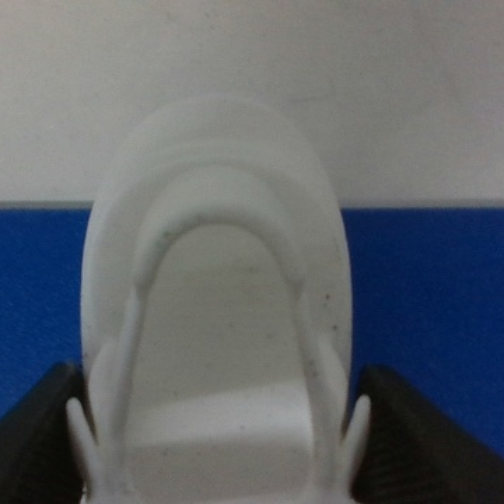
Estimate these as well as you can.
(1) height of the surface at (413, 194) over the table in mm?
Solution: 0 mm.
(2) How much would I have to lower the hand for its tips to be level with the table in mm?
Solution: 41 mm.
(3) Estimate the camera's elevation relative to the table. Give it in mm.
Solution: 154 mm.
